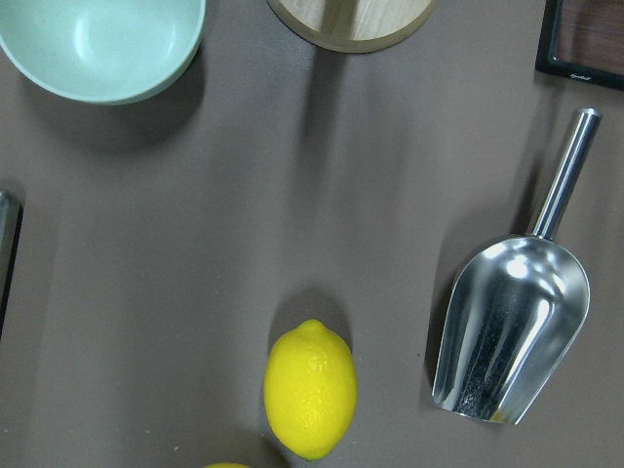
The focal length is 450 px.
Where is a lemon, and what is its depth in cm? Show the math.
Location: (310, 389)
Endpoints: (263, 389), (357, 389)
Size in the image = 357 - 263 = 94 px
Real size ≈ 6.2 cm
Distance = focal length × real size / size in the image = 450 × 6.2 / 94 = 29.7 cm
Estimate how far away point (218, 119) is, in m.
0.346
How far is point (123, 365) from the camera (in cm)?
33.8
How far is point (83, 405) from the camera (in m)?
0.335
